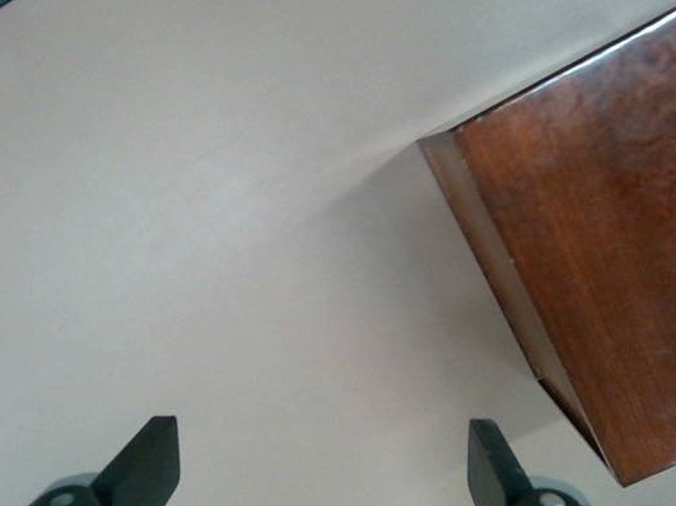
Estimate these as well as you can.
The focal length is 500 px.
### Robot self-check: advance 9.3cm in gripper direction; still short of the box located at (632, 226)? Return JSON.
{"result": true}

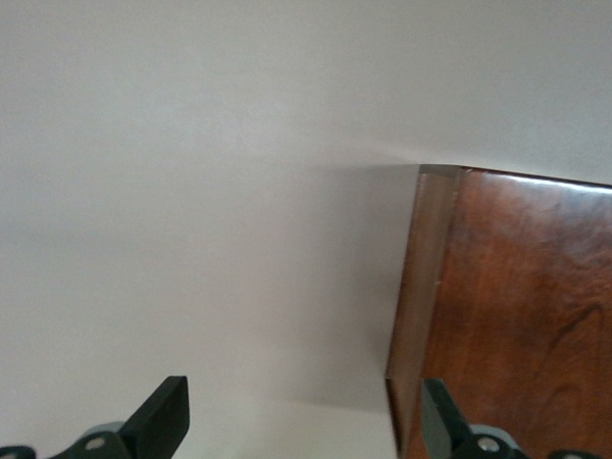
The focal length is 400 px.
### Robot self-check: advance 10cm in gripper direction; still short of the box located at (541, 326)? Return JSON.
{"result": true}

